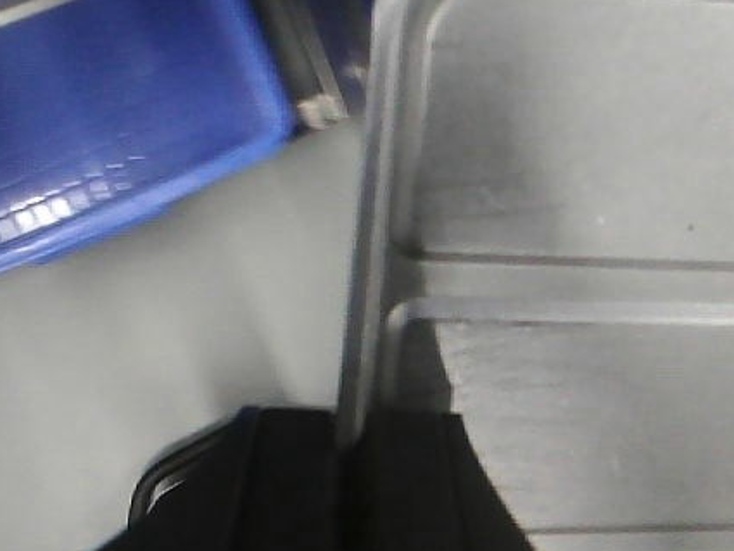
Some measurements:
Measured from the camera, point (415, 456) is 0.100 metres away.
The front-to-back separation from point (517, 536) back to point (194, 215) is 0.819 metres.
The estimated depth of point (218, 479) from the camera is 0.095 metres.
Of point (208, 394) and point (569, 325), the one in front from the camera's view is point (569, 325).
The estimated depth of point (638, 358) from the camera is 0.152 metres.
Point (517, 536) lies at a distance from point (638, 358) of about 0.072 metres.
